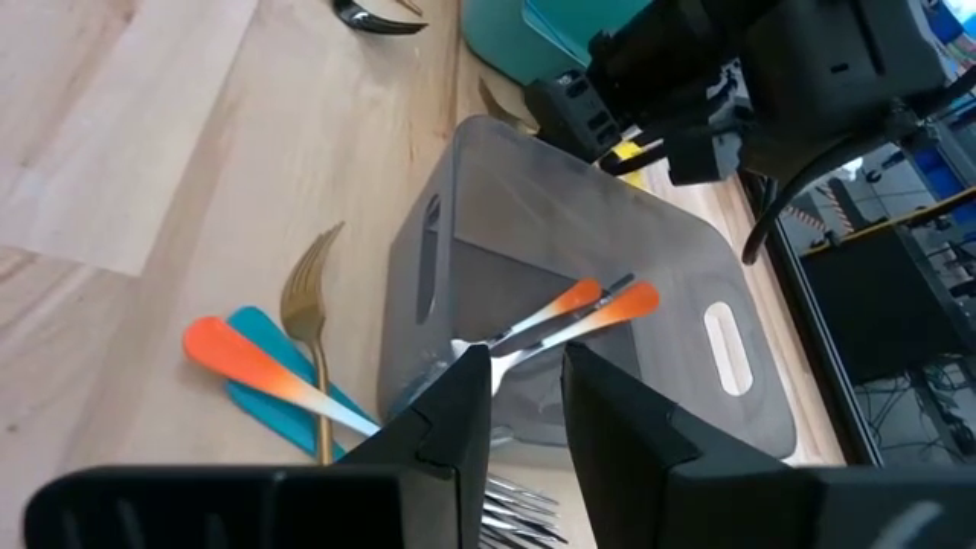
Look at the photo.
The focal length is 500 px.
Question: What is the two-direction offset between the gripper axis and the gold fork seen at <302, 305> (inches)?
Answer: 3.5 in left / 1.2 in down

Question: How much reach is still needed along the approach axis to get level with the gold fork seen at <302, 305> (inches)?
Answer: approximately 3.9 in

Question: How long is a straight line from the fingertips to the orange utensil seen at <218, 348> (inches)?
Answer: approximately 5.2 in

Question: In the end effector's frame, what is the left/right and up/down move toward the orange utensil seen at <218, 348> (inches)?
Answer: 4.3 in left / 1.3 in down

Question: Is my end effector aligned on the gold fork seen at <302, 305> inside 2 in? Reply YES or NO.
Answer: NO

